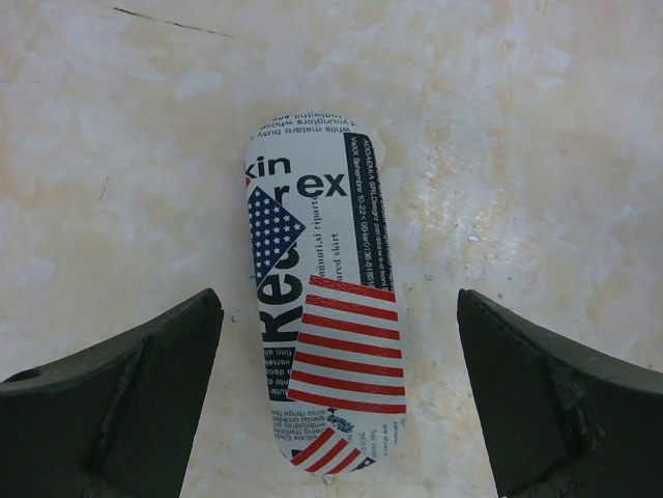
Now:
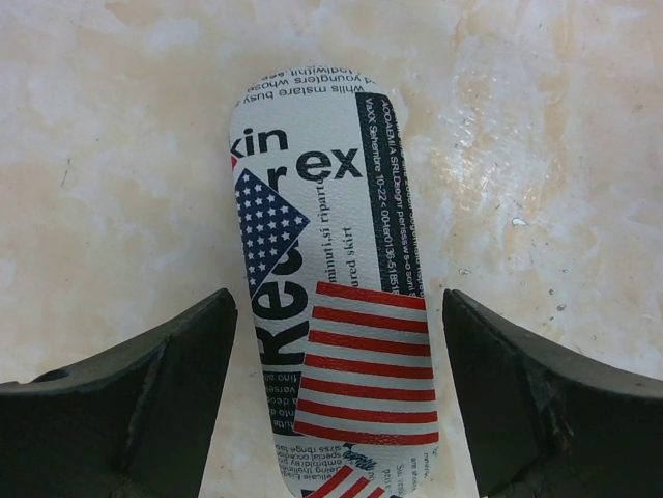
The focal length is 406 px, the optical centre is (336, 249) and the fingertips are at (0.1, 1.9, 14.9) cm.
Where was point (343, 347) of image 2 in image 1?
[329, 328]
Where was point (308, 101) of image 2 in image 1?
[307, 137]
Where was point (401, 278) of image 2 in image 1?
[376, 275]
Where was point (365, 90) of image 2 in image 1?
[351, 131]
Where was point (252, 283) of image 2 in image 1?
[258, 276]
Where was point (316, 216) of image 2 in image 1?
[311, 224]
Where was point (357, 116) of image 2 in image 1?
[345, 150]
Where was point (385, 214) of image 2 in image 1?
[364, 225]
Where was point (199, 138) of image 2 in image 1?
[217, 165]
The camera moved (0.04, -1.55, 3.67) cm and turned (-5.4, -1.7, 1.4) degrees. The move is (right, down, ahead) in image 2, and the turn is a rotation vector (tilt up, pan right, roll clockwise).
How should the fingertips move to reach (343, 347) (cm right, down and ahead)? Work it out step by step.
Match in image 1: (329, 328)
Lens distortion: small
Corrected for the turn = (329, 328) rotated by (5.4, 1.7, -1.4) degrees = (343, 289)
Shift in y = 289 − 347 = -58 px
Pixels from centre = 289 − 249 = 40 px
Depth = (focal length × move down − pixels from centre × move ahead) / shift = (406 × (-1.55) − 40 × 3.67) / (-58) = (-629.3 − 146.8) / (-58) = -776.1 / (-58) = 13.4 cm
Right of the camera = (x − centre x) × depth / focal length = (343 − 336) × 13.4 / 406 = 0.2 cm
Down from the camera = (y − centre y) × depth / focal length = (347 − 249) × 13.4 / 406 = 3.2 cm
From the fingertips = (right, down, depth) − fingertips = (0.2, 3.2, 13.4) − (0.1, 1.9, 14.9) = (0.1, 1.3, -1.5) cm
Would closing now pinch that exact spot? yes
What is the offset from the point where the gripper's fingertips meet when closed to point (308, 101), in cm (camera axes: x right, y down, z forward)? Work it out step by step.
Match in image 1: (307, 137)
Lens distortion: small
Corrected for the turn = (307, 137) rotated by (5.4, 1.7, -1.4) degrees = (315, 95)
Shift in x = 315 − 308 = 7 px, too small to triangulate
Depth by eye ≈ 13.3 cm
Right of the camera = (x − centre x) × depth / focal length = (308 − 336) × 13.3 / 406 = -0.9 cm
Down from the camera = (y − centre y) × depth / focal length = (101 − 249) × 13.3 / 406 = -4.8 cm
From the fingertips = (right, down, depth) − fingertips = (-0.9, -4.8, 13.3) − (0.1, 1.9, 14.9) = (-1.0, -6.7, -1.6) cm
Would closing now pinch that exact spot? no
